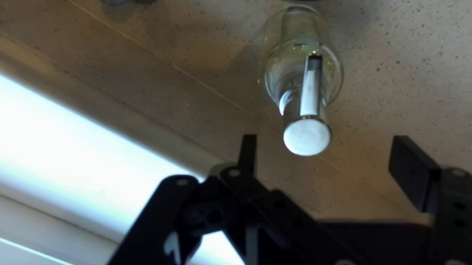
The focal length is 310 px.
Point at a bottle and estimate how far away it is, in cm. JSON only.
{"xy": [298, 63], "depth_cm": 22.4}
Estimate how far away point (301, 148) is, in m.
0.183
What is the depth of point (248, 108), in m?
0.396
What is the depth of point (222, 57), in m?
0.360
